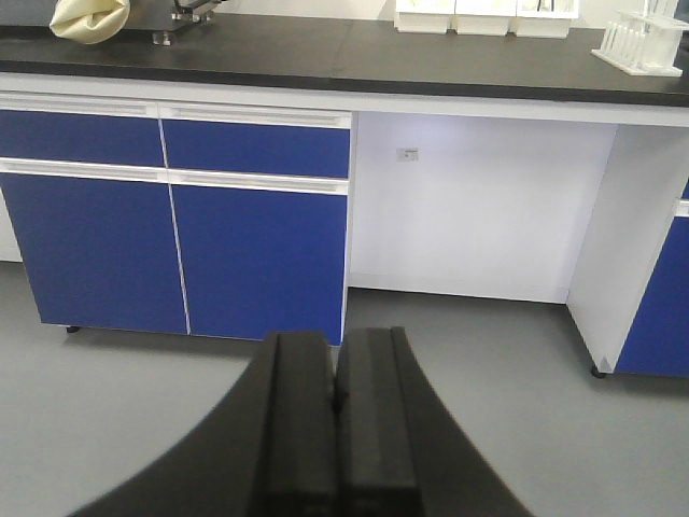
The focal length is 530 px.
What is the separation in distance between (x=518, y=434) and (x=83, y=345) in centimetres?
109.5

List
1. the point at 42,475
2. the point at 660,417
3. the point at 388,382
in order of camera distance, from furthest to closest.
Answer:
the point at 660,417 > the point at 42,475 > the point at 388,382

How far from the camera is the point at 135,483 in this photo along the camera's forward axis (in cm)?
6.8

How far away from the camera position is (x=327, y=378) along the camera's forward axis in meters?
0.098

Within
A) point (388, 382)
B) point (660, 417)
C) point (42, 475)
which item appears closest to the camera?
point (388, 382)

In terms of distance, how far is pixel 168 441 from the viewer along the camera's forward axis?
116.7 cm

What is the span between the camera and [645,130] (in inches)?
47.30

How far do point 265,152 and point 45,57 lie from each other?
1.534 feet

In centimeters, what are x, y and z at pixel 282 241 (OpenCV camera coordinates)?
(-11.5, 1.6, 119.3)

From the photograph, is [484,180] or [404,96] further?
[484,180]

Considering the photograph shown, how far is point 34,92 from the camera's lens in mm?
1075

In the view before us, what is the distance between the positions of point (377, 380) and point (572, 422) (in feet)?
4.246

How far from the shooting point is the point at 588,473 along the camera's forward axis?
3.603 ft

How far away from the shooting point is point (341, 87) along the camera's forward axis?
1.006 m

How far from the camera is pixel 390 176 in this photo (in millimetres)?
1467

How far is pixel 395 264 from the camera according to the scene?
1608 millimetres

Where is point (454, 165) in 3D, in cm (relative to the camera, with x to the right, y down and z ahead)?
(32.4, -18.7, 143.3)

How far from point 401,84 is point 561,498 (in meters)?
0.855

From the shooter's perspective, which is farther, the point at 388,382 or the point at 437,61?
the point at 437,61

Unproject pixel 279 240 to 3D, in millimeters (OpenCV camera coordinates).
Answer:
(-122, 13, 1193)

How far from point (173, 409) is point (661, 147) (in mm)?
1215

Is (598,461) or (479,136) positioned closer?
(598,461)

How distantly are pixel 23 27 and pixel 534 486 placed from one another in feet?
5.101
